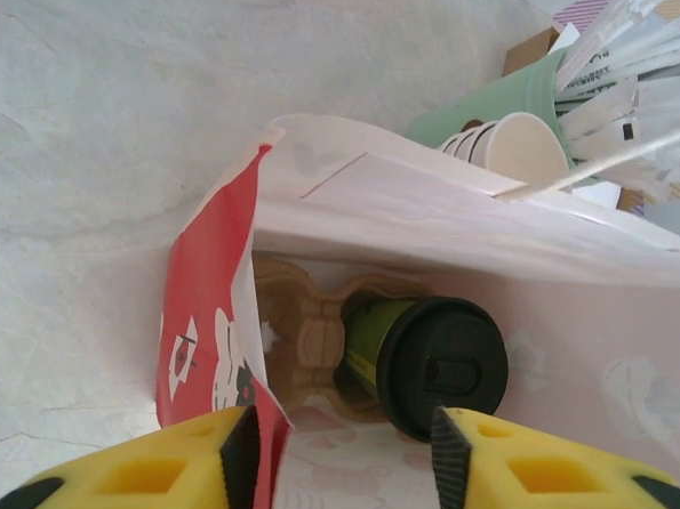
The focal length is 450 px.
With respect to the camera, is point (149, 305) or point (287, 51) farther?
point (287, 51)

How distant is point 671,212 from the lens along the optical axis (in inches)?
27.37

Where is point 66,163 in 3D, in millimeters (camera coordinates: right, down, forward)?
(-174, -58, 286)

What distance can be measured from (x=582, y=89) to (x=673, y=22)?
0.069 meters

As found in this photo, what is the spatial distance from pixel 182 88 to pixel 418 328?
0.240 metres

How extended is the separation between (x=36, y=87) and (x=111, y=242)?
10.5 cm

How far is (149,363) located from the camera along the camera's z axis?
11.87 inches

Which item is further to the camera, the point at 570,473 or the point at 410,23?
the point at 410,23

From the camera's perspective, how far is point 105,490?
0.063 meters

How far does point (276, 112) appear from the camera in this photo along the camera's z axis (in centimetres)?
36.8

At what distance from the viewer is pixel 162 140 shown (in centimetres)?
31.9

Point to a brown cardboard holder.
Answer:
(304, 334)

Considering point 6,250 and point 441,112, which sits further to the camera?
point 441,112

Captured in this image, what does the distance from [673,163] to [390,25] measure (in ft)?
0.946

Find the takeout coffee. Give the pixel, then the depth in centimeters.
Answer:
(424, 357), 24.6 centimeters

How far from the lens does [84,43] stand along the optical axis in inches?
11.66

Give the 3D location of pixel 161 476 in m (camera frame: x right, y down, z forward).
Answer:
(-0.028, 0.035, 0.070)

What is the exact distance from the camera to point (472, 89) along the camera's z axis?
500mm

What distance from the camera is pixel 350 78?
412 millimetres
